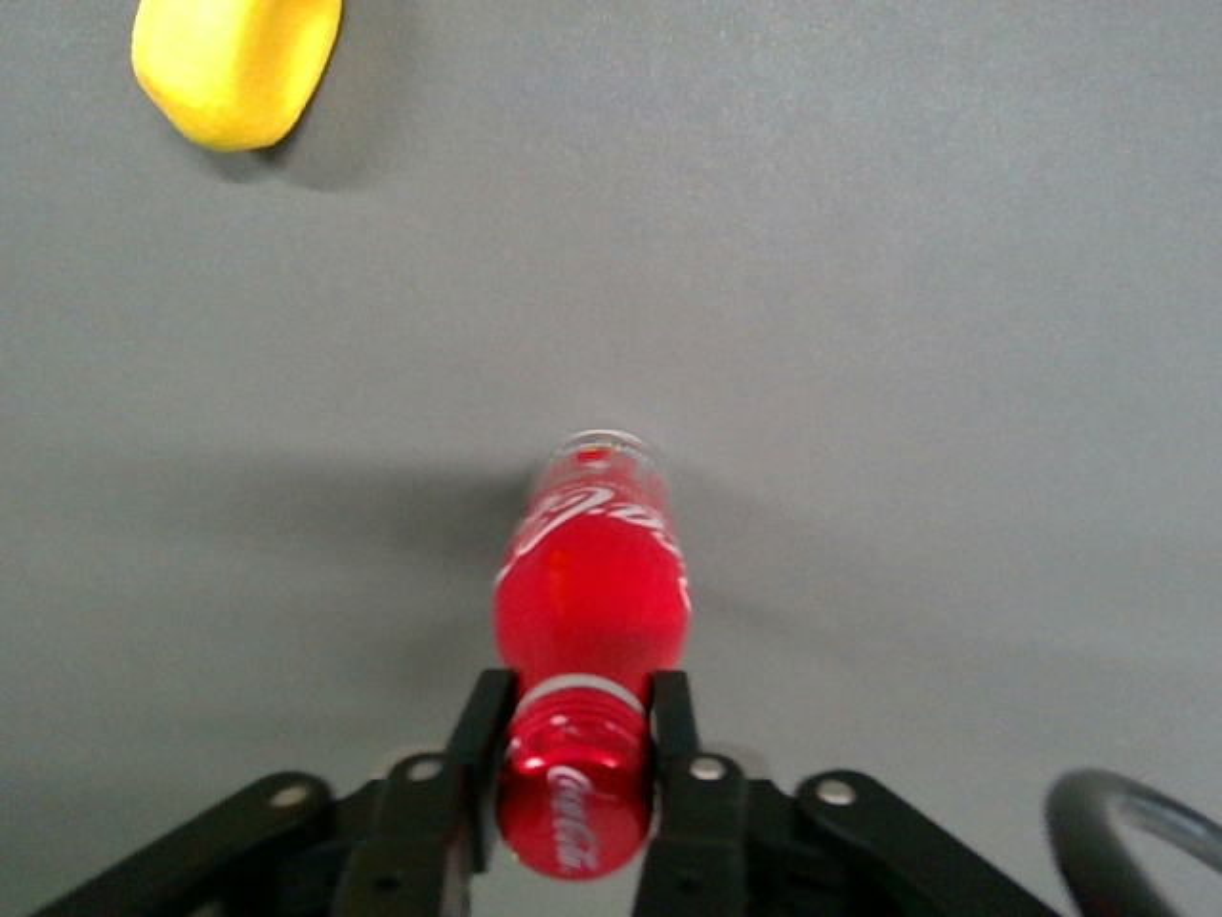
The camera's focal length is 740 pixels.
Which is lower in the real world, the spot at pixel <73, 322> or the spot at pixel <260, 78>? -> The spot at pixel <73, 322>.
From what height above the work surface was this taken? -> About 28.2 cm.
